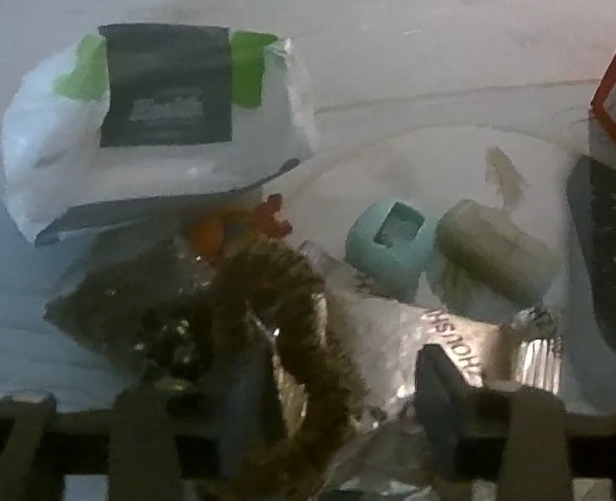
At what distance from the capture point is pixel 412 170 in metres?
0.28

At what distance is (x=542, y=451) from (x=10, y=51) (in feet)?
0.99

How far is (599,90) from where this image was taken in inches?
12.97

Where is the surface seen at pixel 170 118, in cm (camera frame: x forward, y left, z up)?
(20.9, 4.6, 4.3)

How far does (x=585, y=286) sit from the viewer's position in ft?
0.85

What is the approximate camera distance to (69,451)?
0.09 meters

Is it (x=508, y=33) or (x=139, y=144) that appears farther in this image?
(x=508, y=33)

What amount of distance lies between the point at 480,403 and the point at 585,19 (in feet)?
1.30

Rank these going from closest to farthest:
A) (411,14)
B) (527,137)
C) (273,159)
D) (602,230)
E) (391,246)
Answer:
1. (273,159)
2. (391,246)
3. (602,230)
4. (527,137)
5. (411,14)

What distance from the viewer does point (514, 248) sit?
0.24 meters

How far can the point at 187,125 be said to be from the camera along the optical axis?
209 millimetres

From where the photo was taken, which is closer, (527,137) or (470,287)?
(470,287)

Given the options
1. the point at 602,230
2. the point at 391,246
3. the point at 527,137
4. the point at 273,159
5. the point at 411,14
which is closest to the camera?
the point at 273,159

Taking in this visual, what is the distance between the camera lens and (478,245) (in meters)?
0.25

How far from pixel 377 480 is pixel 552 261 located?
0.396 ft

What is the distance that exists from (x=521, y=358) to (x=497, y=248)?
0.187 feet

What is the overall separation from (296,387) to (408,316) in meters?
0.05

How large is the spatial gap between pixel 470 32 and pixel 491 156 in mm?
108

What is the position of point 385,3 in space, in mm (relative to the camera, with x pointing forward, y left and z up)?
(366, -45, 146)

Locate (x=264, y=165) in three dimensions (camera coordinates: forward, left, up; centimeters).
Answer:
(20.2, 1.4, 2.7)

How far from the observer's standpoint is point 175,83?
0.21 m

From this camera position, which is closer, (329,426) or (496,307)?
(329,426)

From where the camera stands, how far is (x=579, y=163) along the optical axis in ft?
1.01
